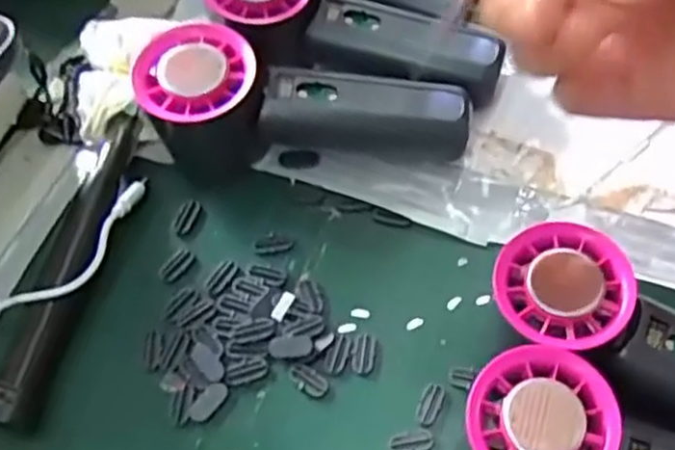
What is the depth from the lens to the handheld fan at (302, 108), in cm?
36.8
